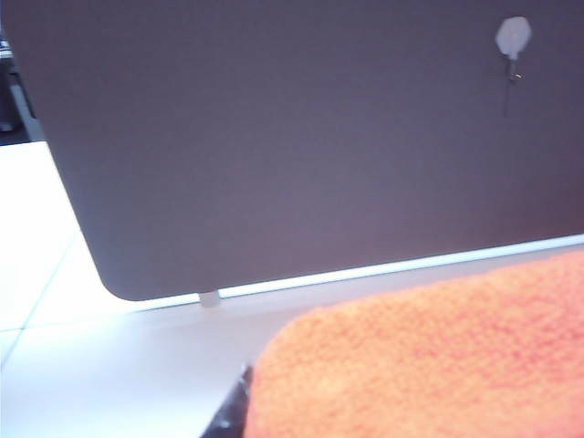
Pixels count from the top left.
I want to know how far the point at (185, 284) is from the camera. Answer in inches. 17.4 in.
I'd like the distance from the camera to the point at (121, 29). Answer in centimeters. 31.6 cm.
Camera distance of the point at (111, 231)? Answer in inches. 15.7 in.
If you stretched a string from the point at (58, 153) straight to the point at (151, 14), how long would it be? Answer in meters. 0.142 m.
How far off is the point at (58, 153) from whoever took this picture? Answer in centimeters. 35.4 cm.
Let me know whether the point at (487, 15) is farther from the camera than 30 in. No.
